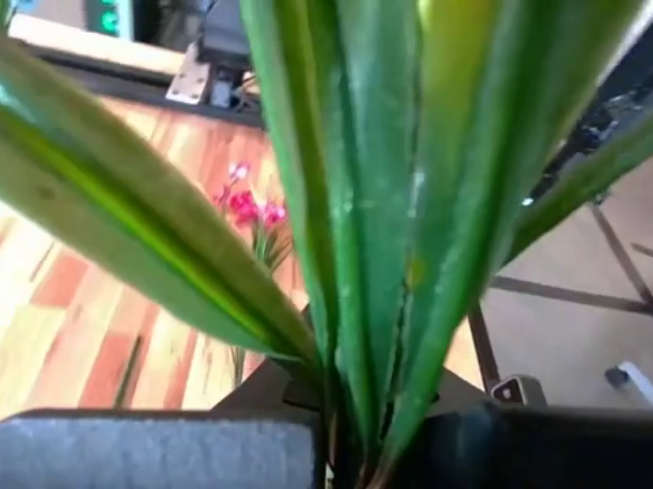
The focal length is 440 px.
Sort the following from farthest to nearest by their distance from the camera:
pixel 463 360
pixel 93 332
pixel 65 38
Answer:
pixel 65 38 > pixel 463 360 > pixel 93 332

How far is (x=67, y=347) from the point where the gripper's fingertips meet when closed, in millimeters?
387

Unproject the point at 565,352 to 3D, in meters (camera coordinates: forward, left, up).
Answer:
(1.763, -0.924, -0.420)

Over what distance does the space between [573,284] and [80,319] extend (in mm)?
2129

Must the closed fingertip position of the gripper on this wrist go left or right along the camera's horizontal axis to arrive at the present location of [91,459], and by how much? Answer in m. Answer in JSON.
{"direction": "left", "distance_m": 0.021}

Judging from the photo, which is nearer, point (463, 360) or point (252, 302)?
point (252, 302)

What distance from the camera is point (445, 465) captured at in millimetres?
48

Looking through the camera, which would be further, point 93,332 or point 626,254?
point 626,254

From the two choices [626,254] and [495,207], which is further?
[626,254]

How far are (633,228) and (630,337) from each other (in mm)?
873

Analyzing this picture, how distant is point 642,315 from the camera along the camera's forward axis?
6.679 ft

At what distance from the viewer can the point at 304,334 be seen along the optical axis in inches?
3.20

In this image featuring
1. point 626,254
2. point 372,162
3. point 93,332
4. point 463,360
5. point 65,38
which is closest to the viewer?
point 372,162

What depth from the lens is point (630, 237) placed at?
2461mm

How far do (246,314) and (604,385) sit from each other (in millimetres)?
2009

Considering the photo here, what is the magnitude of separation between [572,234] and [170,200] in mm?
2591

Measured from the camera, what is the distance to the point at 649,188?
288.8 cm

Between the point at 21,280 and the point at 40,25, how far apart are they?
0.541 m

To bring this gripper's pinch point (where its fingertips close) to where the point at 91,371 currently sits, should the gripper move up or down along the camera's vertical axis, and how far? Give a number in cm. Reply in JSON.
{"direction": "down", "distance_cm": 9.7}

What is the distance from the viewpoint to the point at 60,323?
1.345 ft

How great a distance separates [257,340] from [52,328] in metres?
0.421

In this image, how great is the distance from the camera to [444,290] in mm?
66

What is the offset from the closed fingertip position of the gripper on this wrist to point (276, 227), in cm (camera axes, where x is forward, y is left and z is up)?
(44.4, 6.6, 4.1)

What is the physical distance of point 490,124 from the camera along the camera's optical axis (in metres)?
0.058

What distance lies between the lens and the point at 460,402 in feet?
0.201

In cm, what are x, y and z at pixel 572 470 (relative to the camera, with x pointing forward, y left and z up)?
(3.8, -2.0, -1.9)

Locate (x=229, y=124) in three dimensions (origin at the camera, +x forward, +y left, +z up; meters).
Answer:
(0.692, 0.155, 0.191)
